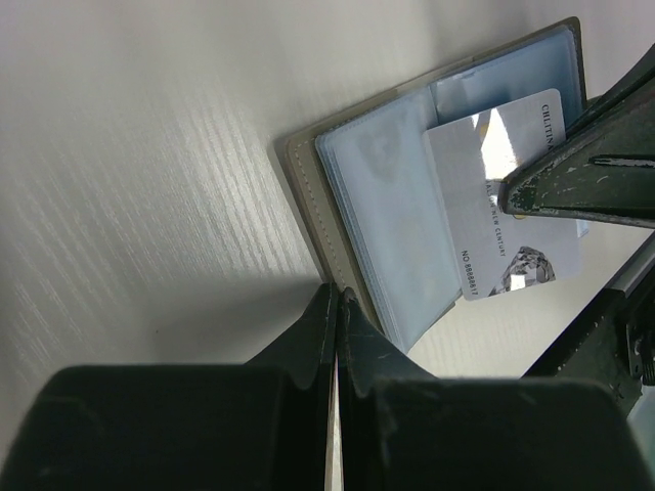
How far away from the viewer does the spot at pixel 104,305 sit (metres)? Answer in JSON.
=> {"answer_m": 0.108}
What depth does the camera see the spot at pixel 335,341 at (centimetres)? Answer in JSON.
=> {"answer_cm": 9.4}
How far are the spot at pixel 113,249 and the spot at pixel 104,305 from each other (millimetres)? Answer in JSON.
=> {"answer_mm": 16}
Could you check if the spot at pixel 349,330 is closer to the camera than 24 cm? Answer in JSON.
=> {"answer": true}
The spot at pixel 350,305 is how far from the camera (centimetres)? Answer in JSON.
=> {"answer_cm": 11.9}
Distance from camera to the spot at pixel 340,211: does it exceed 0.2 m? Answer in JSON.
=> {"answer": false}
